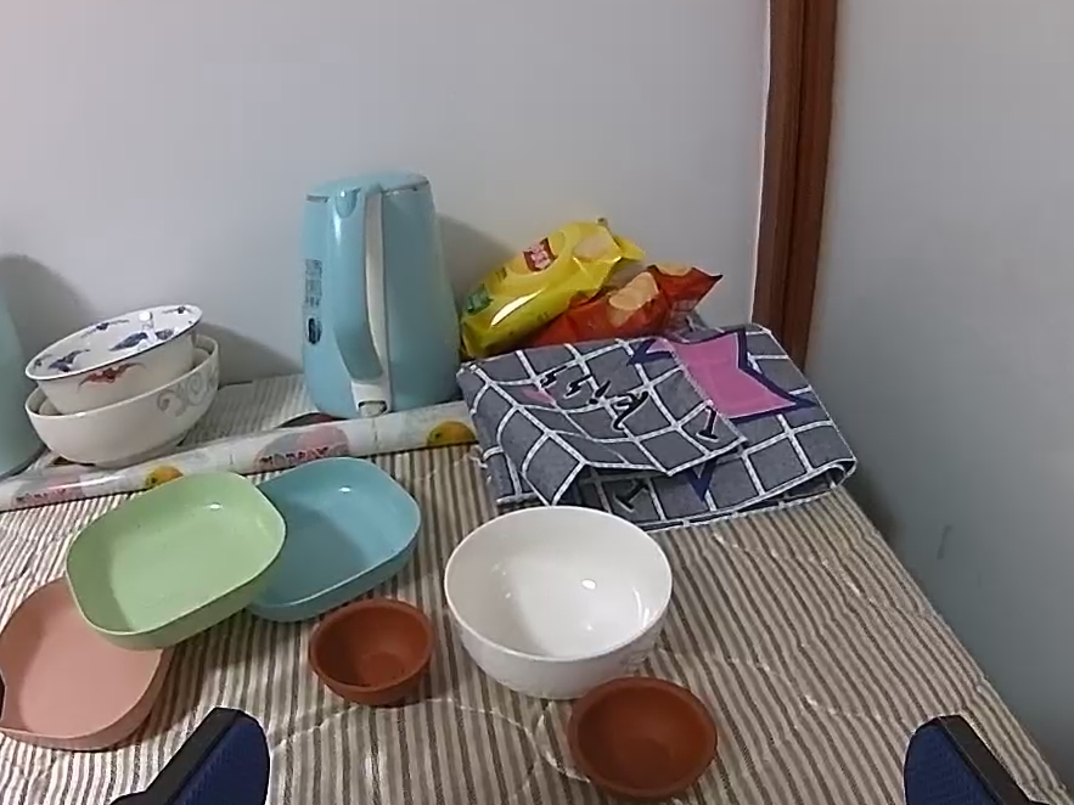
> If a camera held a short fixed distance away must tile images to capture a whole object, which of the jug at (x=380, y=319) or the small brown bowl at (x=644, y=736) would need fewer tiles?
the small brown bowl
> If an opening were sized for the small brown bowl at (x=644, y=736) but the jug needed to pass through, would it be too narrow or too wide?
too narrow
